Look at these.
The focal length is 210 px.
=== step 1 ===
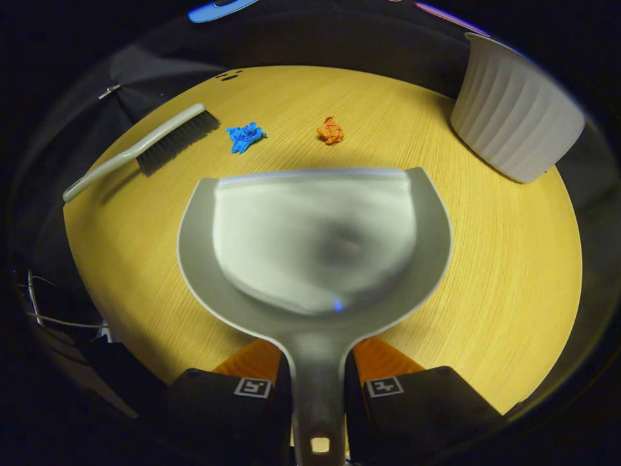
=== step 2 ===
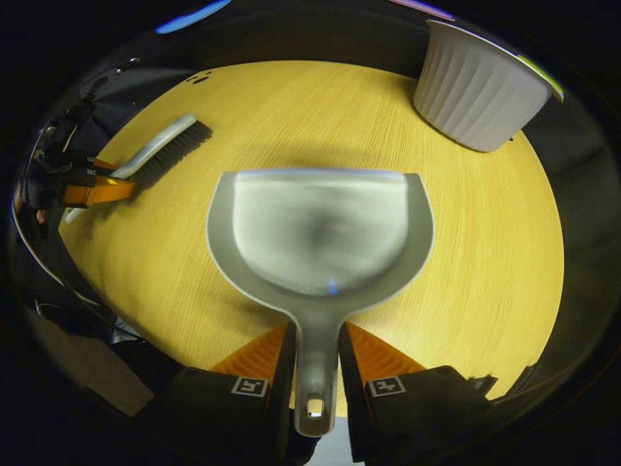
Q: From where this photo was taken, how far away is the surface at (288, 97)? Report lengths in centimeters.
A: Approximately 31.0 centimeters.
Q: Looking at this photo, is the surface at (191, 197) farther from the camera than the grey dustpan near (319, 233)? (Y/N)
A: Y.
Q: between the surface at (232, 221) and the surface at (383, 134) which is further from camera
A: The surface at (383, 134).
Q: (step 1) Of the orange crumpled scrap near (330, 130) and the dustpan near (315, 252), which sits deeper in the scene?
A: The orange crumpled scrap.
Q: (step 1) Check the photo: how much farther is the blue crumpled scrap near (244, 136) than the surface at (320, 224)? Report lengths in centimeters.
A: Approximately 4.6 centimeters.
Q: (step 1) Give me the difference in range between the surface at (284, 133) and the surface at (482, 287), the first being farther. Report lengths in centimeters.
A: Approximately 10.4 centimeters.
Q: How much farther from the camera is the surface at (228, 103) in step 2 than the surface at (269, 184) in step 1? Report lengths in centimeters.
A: 13.8 centimeters.
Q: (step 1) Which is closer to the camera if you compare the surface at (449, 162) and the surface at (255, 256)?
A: The surface at (255, 256).
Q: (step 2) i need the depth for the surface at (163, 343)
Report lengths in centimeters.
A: Approximately 17.3 centimeters.
